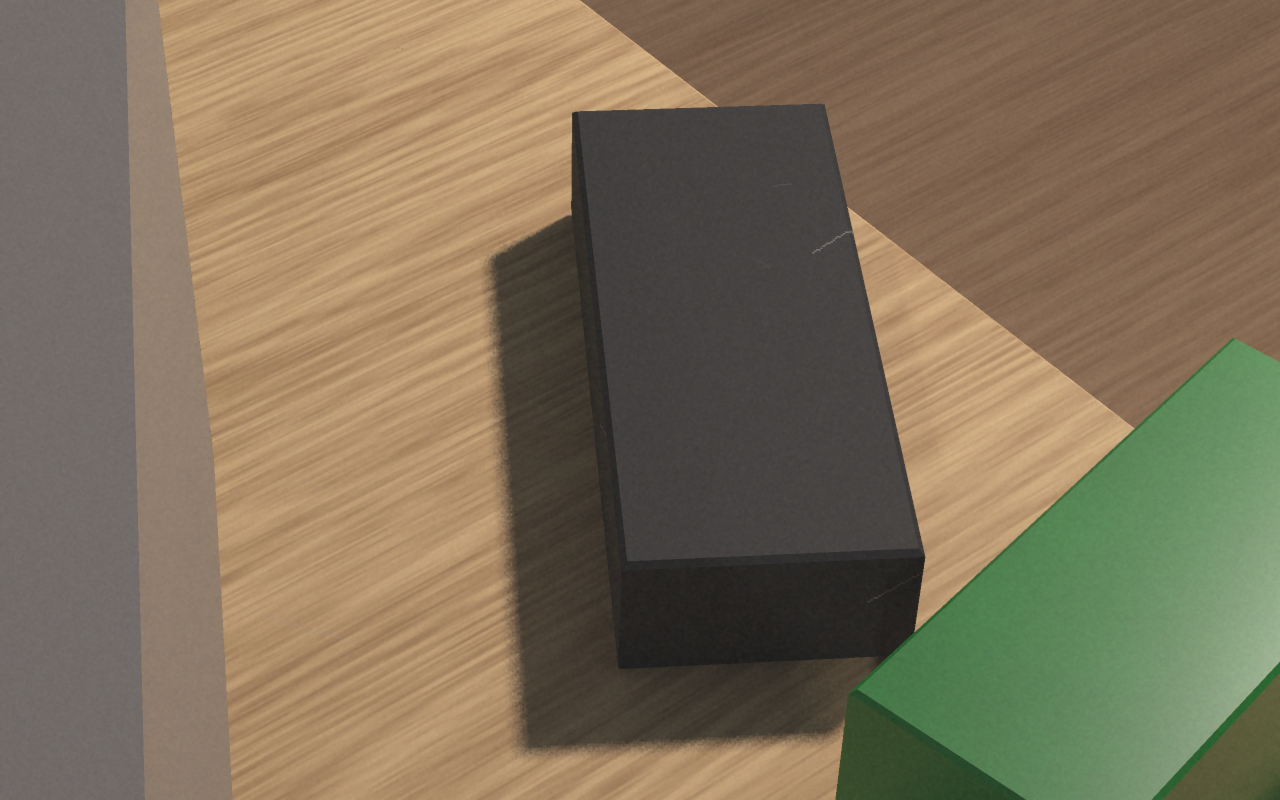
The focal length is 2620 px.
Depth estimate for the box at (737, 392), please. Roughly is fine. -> Somewhere near 348 millimetres.
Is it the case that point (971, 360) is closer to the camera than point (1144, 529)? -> no
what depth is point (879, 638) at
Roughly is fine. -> 338 millimetres or so.
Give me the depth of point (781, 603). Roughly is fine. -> It's roughly 332 millimetres from the lens.
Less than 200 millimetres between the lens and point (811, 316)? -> no
